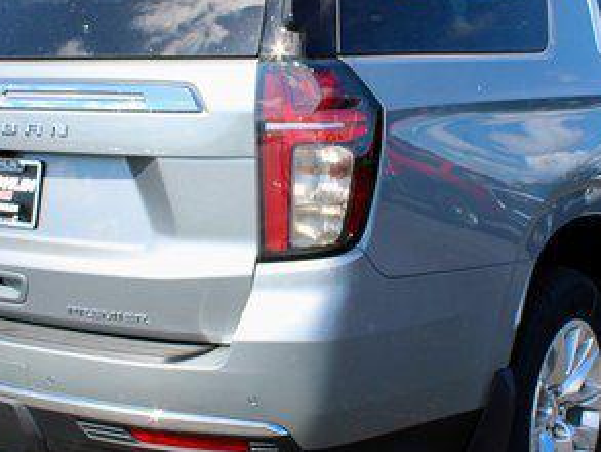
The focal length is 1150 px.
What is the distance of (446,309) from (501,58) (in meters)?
0.82

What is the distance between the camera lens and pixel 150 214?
8.87 feet

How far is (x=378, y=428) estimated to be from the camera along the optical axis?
2.71 m

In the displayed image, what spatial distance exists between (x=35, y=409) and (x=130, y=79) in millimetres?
819

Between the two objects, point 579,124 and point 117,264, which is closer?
point 117,264

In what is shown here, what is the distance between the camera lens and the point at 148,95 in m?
2.66

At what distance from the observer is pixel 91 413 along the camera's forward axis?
269 cm

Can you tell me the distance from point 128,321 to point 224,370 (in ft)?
0.95

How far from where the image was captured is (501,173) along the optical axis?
3.01m

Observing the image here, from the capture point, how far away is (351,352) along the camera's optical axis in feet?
8.47

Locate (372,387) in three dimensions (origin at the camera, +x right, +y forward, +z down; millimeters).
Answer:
(166, 2656, 370)

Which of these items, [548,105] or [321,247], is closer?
[321,247]

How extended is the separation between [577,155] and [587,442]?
91 cm

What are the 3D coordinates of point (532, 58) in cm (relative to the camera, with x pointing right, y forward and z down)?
(69, 337, -49)

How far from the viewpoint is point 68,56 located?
2849mm

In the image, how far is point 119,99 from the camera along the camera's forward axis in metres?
2.70

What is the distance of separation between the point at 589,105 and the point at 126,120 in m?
1.57

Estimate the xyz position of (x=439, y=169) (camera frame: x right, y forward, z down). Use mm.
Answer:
(341, 2796, -138)

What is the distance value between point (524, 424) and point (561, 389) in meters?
0.31

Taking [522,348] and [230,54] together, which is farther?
[522,348]

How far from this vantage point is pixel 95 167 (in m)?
2.77
